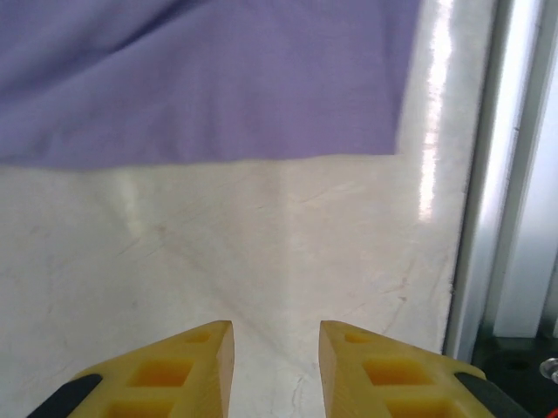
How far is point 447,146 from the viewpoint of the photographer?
0.502 ft

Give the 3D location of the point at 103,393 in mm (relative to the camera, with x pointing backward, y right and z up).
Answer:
(-58, -29, -31)

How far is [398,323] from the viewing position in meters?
0.188

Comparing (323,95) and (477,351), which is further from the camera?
(477,351)

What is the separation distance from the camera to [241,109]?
6.13 inches

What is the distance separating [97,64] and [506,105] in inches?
7.07

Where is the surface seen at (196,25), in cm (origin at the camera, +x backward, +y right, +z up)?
(-14.5, -3.3, 7.9)

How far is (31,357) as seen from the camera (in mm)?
225

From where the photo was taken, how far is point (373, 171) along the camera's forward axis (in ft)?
0.525

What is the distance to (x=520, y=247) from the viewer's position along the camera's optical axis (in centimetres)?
16.4

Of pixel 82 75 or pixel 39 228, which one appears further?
pixel 39 228

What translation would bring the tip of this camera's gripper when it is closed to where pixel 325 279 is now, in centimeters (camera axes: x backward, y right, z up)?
(-9.0, 2.7, -0.2)

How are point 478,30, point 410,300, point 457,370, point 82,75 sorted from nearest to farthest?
point 457,370 < point 478,30 < point 82,75 < point 410,300

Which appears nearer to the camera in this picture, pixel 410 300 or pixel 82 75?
pixel 82 75

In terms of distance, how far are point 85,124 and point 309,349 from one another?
6.70 inches

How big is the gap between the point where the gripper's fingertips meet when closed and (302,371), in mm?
131

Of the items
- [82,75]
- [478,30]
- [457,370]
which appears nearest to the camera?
[457,370]

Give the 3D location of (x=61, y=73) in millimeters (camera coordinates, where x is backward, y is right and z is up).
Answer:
(-156, -98, 63)

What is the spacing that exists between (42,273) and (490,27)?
10.12 inches

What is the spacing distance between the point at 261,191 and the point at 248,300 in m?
0.065

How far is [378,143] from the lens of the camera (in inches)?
6.12

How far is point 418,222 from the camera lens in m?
0.167

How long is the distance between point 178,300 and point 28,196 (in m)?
0.099

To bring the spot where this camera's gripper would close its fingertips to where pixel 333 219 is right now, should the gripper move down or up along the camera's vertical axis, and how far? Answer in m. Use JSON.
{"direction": "up", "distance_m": 0.030}

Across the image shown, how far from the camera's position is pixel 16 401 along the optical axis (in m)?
0.242

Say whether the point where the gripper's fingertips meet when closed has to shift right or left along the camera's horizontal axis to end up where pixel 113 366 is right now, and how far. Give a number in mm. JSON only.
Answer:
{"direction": "left", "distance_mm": 32}

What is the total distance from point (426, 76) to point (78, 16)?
15.3cm
